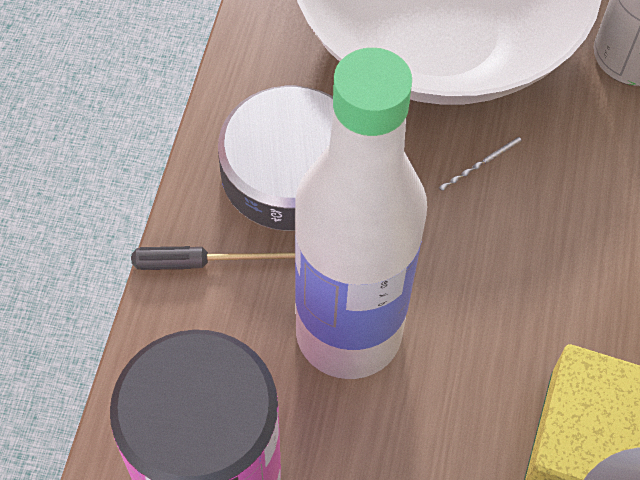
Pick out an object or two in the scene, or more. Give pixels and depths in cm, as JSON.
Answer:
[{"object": "bottle", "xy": [359, 223], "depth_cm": 48.3}, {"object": "can", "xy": [273, 150], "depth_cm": 64.8}]

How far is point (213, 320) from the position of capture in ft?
2.08

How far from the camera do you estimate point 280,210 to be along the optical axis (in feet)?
2.09

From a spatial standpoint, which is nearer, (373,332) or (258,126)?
(373,332)

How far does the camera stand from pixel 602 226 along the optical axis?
0.67m

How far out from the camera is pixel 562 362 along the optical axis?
0.58 m

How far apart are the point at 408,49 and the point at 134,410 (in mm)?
334

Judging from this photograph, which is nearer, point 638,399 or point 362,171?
point 362,171

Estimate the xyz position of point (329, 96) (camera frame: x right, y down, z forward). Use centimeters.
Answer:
(0.6, -8.5, 66.8)

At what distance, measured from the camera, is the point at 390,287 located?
52.9 cm

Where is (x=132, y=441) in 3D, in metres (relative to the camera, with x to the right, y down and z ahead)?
(-0.081, 0.087, 0.485)

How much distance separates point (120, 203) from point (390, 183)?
1.34 meters

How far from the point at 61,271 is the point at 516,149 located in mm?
1138

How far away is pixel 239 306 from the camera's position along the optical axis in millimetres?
639

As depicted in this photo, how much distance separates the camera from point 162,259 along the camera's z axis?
2.096ft

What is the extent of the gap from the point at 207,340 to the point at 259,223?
160 millimetres

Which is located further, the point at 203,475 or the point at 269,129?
the point at 269,129

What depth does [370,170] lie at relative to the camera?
460 mm
